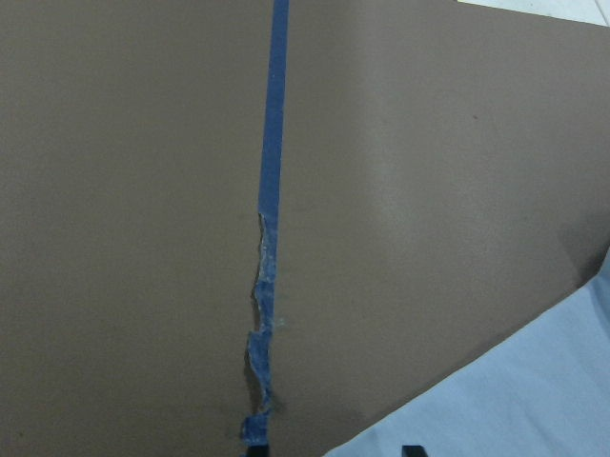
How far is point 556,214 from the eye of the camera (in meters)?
0.240

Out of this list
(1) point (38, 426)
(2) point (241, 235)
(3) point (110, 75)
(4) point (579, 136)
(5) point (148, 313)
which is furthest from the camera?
(4) point (579, 136)

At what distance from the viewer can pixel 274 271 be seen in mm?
197

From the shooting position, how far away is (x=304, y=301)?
0.633ft

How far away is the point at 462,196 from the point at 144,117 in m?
0.172

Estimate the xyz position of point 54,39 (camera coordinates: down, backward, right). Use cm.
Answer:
(-10.7, -24.7, -14.0)

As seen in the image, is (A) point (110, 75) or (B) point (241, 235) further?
(A) point (110, 75)

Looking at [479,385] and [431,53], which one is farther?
[431,53]

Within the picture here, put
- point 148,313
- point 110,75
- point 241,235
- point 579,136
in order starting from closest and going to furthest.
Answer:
point 148,313 < point 241,235 < point 110,75 < point 579,136

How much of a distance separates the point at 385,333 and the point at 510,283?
0.232 feet

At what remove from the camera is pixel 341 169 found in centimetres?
23.2

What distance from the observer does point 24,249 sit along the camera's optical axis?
185mm

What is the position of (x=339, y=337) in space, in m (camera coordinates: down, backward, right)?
(0.045, -0.187, 0.014)

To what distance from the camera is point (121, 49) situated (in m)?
0.251

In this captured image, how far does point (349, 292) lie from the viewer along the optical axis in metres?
0.198

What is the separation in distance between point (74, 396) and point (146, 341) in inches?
1.20

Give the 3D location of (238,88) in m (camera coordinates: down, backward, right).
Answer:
(-0.081, -0.250, -0.038)

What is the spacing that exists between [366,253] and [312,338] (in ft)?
0.162

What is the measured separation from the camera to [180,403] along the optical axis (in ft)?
0.543

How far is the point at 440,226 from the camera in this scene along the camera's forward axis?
0.224 m

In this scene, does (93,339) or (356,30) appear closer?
(93,339)

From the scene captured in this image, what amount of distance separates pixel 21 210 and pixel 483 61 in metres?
0.283

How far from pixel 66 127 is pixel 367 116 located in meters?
0.158
